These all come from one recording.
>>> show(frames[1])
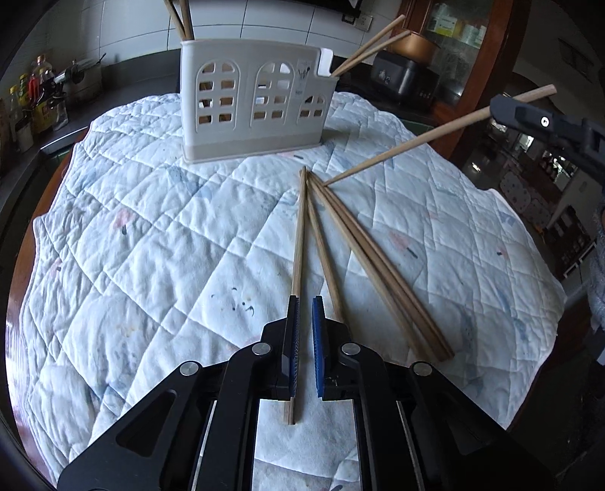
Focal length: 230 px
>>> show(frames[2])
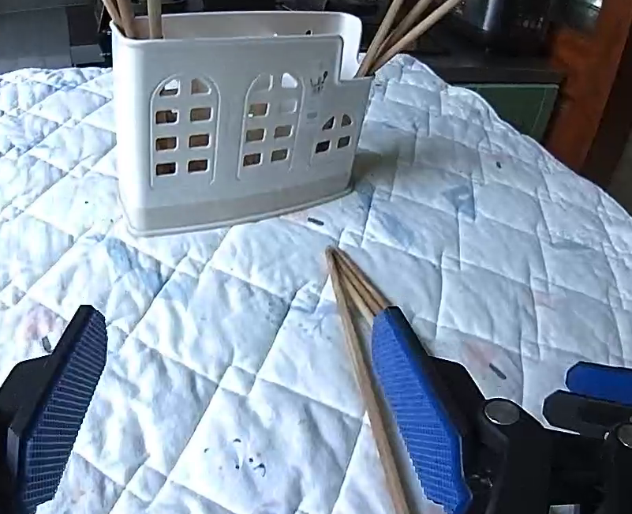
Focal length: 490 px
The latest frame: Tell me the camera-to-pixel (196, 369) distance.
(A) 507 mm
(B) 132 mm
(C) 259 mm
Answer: (C) 259 mm
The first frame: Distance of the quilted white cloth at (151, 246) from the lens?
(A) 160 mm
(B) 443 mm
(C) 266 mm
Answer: (A) 160 mm
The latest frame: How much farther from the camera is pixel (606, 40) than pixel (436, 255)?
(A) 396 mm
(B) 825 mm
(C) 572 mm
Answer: (C) 572 mm
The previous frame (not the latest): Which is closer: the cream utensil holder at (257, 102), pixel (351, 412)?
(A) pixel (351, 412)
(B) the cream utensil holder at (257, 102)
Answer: (A) pixel (351, 412)
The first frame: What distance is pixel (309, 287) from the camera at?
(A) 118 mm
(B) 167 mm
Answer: (B) 167 mm
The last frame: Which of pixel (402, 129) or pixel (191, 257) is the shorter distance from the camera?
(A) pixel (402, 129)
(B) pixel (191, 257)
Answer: (B) pixel (191, 257)
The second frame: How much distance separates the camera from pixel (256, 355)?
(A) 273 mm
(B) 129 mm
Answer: (A) 273 mm
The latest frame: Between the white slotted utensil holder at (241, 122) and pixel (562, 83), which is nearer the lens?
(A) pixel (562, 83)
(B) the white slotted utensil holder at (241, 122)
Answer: (B) the white slotted utensil holder at (241, 122)
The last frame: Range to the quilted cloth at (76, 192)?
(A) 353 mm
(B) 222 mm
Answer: (A) 353 mm
